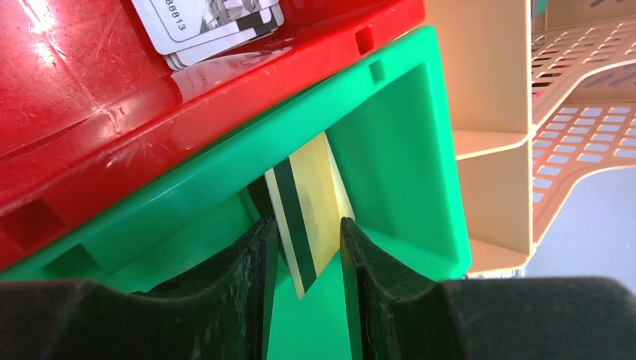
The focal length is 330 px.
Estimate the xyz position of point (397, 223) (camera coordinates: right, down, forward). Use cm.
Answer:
(4.3, 2.3, 17.8)

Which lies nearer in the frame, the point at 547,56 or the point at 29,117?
the point at 29,117

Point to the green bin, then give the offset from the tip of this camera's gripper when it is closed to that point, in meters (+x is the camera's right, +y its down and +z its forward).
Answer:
[389, 112], offset (0.035, -0.049, -0.009)

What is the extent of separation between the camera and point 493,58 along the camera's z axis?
158 millimetres

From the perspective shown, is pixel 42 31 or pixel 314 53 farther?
pixel 42 31

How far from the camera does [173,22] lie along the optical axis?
0.398ft

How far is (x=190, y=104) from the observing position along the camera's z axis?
6.9 centimetres

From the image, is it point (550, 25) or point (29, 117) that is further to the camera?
point (550, 25)

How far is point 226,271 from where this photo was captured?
83 mm

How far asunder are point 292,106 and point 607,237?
0.494 metres

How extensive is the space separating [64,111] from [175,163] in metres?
0.077

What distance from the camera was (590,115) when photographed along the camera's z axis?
320 mm

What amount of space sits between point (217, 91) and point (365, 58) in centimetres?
4.8

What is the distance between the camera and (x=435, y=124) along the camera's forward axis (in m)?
0.128

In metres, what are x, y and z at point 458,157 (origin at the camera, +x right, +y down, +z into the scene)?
(0.072, -0.013, 0.168)

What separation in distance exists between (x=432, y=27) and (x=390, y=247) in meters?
0.115

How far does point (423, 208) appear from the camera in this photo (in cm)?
15.8

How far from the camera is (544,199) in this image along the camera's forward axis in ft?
0.784
